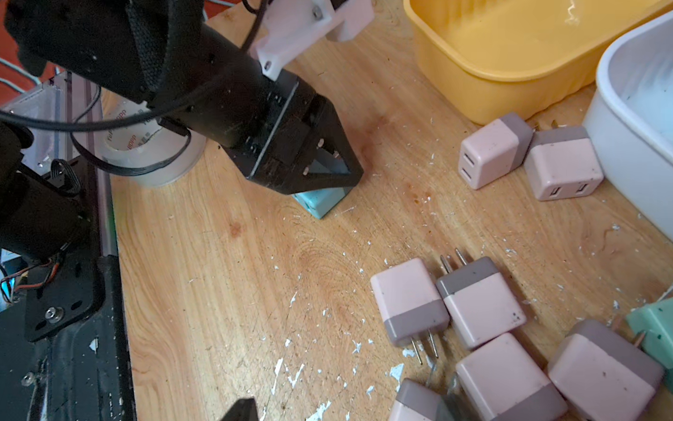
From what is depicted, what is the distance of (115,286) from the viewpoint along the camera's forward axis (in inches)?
12.20

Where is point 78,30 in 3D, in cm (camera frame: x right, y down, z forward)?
(-11.2, -7.2, 14.7)

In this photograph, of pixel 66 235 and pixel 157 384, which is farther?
pixel 66 235

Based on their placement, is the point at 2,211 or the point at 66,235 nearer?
the point at 2,211

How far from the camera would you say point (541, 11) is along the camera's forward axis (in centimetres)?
34.6

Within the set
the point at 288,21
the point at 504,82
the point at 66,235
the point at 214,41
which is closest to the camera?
the point at 214,41

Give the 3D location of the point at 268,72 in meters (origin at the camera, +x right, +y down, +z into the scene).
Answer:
(-0.042, -0.080, 0.207)

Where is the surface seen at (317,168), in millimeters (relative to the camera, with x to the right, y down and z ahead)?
(-14, -30, 250)

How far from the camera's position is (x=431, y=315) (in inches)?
7.89

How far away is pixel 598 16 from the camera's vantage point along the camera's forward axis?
0.323 metres

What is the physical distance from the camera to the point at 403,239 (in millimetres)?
261

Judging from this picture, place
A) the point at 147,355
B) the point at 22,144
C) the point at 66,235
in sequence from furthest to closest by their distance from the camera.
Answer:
the point at 66,235
the point at 22,144
the point at 147,355

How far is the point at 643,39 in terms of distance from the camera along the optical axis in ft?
0.742

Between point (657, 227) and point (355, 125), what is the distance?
0.252m

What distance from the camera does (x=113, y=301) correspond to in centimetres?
30.0

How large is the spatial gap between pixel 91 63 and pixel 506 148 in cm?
25.2

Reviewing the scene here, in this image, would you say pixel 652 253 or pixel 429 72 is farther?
pixel 429 72

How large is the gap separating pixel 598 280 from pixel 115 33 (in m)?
0.311

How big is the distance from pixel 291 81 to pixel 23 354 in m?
0.331

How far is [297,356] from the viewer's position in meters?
0.235

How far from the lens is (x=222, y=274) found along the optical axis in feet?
0.932

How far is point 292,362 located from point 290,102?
0.556 ft

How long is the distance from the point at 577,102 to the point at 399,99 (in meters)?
0.159
